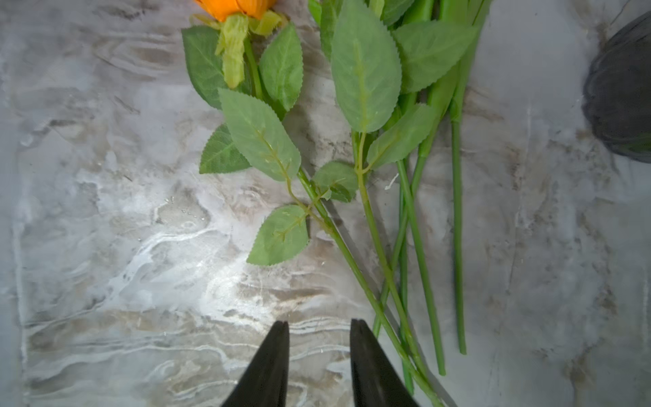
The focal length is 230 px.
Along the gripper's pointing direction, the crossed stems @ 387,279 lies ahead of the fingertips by 0.062 m.
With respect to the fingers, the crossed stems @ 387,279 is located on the right.
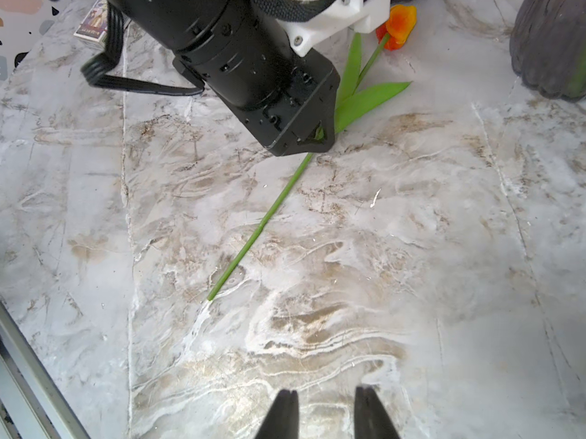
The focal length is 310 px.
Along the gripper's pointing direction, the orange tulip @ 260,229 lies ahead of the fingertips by 0.199 m.
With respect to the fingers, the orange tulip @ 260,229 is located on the left.
